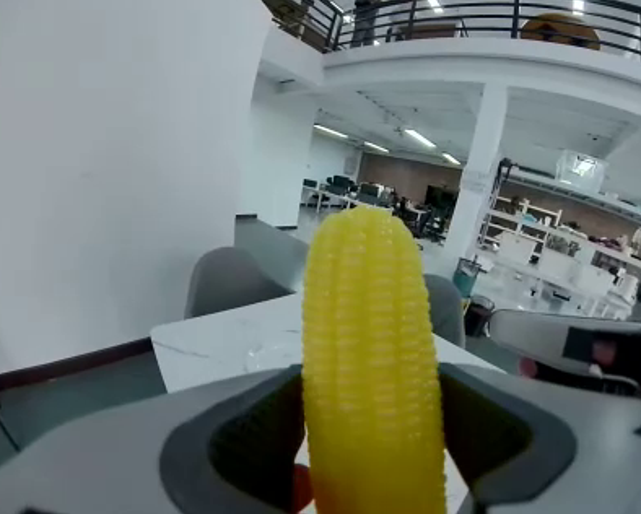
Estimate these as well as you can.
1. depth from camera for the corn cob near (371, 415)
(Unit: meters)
It's 0.076 meters away.
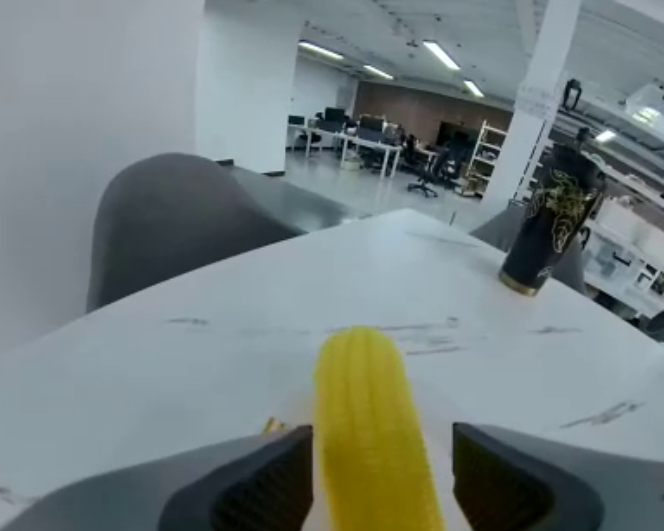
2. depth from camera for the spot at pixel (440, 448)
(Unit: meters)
It's 0.130 meters away.
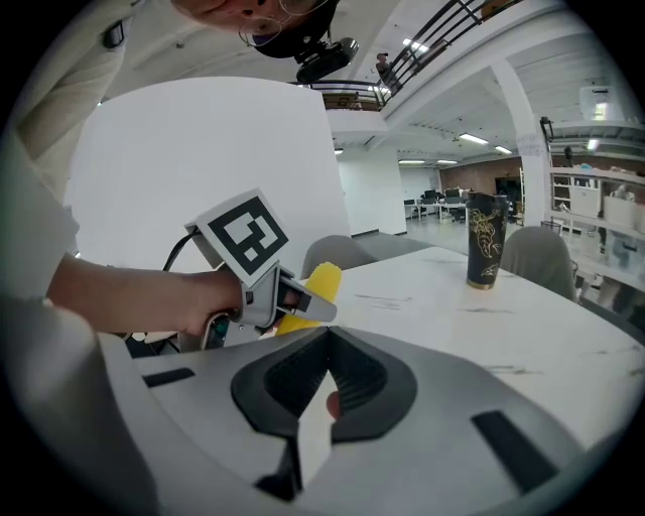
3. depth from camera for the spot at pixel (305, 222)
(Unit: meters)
It's 1.237 meters away.
